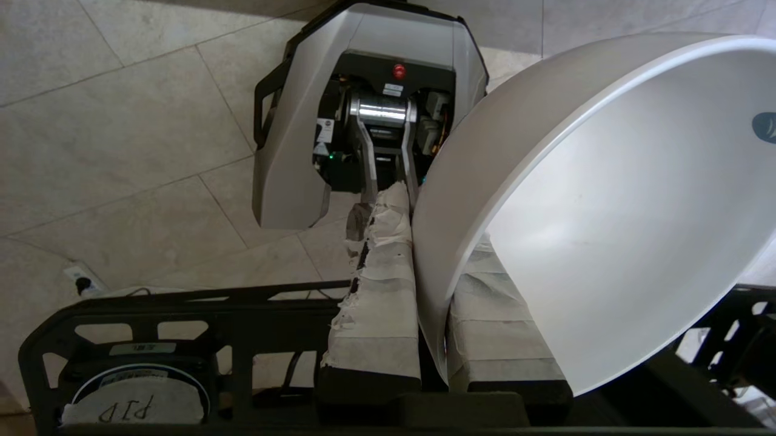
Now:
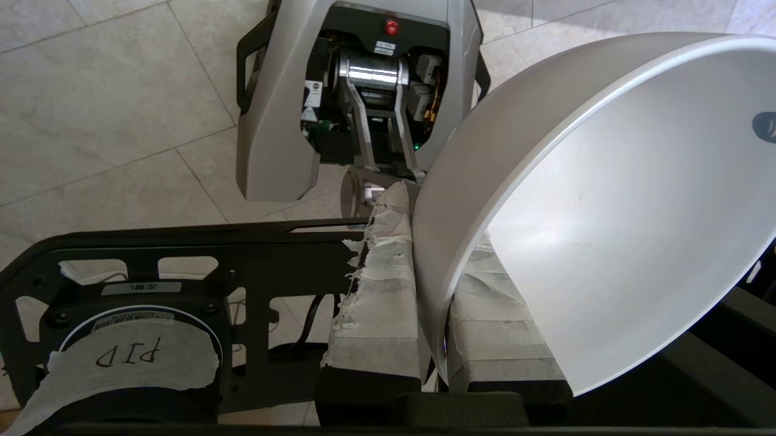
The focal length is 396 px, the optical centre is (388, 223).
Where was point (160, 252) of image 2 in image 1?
[159, 317]
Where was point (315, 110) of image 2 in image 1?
[327, 145]
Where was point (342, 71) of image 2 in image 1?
[352, 109]
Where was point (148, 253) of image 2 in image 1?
[150, 318]
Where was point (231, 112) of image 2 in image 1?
[250, 143]
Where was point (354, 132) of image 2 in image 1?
[362, 168]
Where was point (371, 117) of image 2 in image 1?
[378, 156]
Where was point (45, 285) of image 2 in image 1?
[65, 344]
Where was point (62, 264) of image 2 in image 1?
[78, 328]
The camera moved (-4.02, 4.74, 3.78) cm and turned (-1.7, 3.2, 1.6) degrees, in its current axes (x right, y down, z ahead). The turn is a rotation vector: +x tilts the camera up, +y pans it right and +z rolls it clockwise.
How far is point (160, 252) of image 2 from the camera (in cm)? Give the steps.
Same point in image 1: (159, 317)
Lens distortion: small
Without the rotation = (159, 317) rotated by (1.7, -3.2, -1.6) degrees = (133, 315)
Parallax in y = 315 - 252 = 63 px
Pixels from centre = 315 - 223 = 92 px
Depth = (focal length * move down - pixels from centre * move ahead) / parallax = (396 * 4.74 - 92 * 3.78) / 63 = (1877.04 - 347.76) / 63 = 1529.28 / 63 = 24.3 cm
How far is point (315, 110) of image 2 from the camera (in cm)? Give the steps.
Same point in image 1: (327, 145)
Lens distortion: small
Without the rotation = (327, 145) rotated by (1.7, -3.2, -1.6) degrees = (301, 134)
Parallax in y = 134 - 110 = 24 px
Pixels from centre = 134 - 223 = -89 px
Depth = (focal length * move down - pixels from centre * move ahead) / parallax = (396 * 4.74 - (-89) * 3.78) / 24 = (1877.04 - (-336.42)) / 24 = 2213.46 / 24 = 92.2 cm
